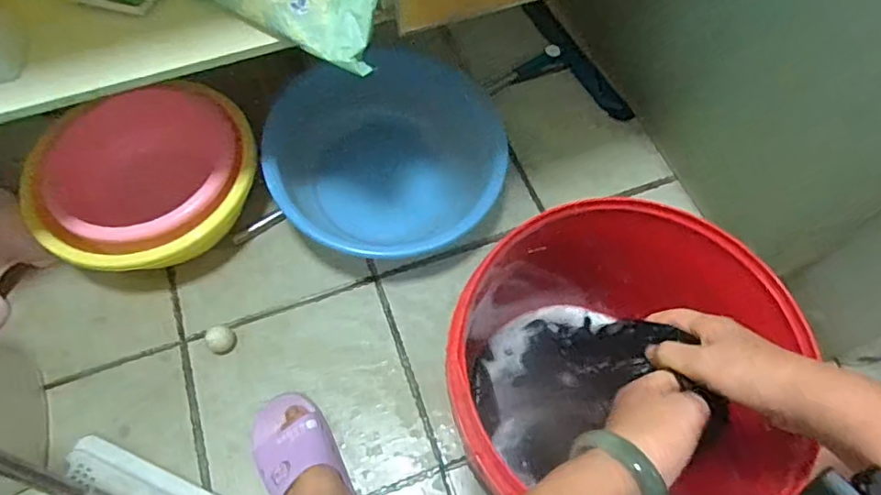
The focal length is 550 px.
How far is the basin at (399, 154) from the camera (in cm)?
90.1
